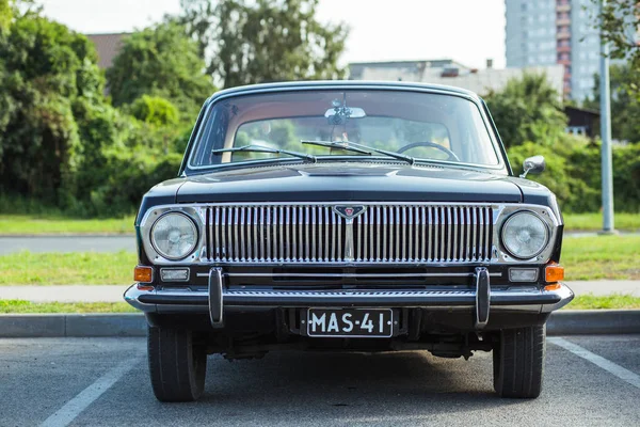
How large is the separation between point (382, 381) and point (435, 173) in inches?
58.9

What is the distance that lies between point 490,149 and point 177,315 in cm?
231

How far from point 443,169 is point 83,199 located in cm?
2804

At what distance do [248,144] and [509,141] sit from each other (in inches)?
1270

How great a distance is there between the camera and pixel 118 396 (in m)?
5.77

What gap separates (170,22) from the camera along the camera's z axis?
185ft

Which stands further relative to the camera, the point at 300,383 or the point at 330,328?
the point at 300,383

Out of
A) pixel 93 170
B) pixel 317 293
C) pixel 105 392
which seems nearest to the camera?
pixel 317 293

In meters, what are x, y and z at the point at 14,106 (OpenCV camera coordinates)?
(-9.78, -3.43, 32.00)

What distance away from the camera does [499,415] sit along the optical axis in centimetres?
514

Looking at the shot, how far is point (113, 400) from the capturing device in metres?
5.65

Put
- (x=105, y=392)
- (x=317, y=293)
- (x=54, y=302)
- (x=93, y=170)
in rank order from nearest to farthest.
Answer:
1. (x=317, y=293)
2. (x=105, y=392)
3. (x=54, y=302)
4. (x=93, y=170)

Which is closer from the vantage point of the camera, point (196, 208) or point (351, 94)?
point (196, 208)

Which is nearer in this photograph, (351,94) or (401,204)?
(401,204)

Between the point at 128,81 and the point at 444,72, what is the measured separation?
72.8 feet

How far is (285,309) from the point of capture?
4.87m

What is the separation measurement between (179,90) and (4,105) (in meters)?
22.4

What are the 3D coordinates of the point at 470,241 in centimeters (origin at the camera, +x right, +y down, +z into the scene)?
(74, 14, 489)

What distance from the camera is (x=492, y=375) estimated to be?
6434 mm

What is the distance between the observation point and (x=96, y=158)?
33.4 metres

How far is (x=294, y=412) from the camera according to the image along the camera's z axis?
5.26 meters

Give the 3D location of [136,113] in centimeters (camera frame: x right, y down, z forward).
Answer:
(-808, -438, 4388)

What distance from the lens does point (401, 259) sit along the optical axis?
4887mm
